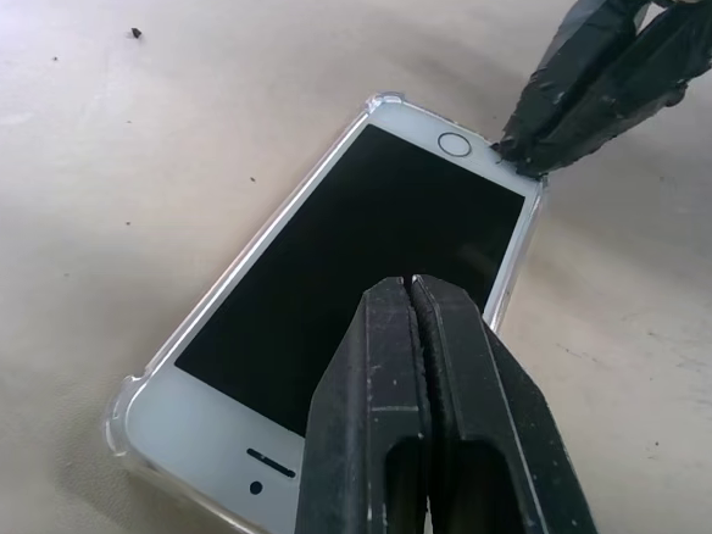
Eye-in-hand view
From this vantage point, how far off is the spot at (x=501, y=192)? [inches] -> Approximately 5 in.
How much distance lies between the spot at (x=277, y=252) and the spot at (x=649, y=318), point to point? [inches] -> Approximately 4 in.
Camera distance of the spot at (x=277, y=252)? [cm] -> Approximately 11 cm.
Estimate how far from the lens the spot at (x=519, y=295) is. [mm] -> Approximately 112 mm.
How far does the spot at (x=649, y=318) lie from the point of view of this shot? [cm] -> Approximately 11 cm.
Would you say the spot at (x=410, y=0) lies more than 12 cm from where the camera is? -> Yes.
